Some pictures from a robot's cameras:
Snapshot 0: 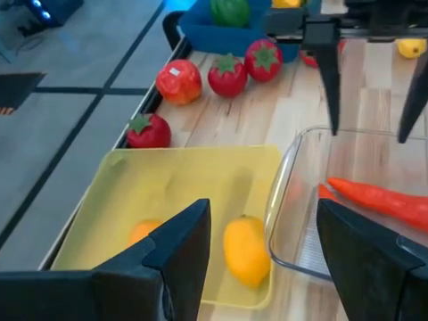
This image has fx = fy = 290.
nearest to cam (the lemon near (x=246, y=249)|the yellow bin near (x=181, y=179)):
the lemon
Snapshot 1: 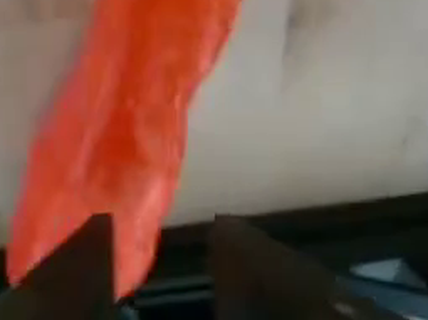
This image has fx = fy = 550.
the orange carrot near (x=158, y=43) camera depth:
10 cm
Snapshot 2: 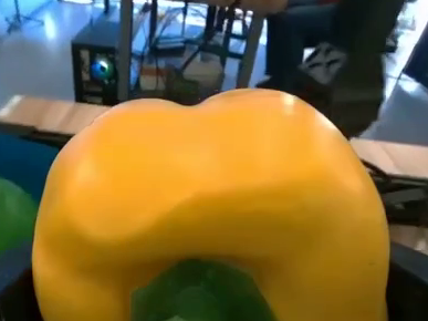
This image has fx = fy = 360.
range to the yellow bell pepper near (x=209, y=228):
6 cm
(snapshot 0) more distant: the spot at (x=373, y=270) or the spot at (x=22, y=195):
the spot at (x=22, y=195)
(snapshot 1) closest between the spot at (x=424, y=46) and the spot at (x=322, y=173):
the spot at (x=424, y=46)
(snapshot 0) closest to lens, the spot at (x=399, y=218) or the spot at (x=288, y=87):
the spot at (x=399, y=218)
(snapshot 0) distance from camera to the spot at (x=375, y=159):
37 cm
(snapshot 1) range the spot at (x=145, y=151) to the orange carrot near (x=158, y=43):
2 cm
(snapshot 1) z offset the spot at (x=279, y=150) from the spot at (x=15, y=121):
3 cm
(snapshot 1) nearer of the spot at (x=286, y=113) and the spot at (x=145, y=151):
the spot at (x=145, y=151)
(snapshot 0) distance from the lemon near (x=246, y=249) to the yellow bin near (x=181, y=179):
18 cm
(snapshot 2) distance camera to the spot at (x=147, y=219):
6 cm
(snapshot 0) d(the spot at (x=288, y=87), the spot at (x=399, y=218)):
28 cm
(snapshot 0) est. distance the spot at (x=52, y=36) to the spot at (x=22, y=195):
192 cm
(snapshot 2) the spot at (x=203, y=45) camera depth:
266 cm
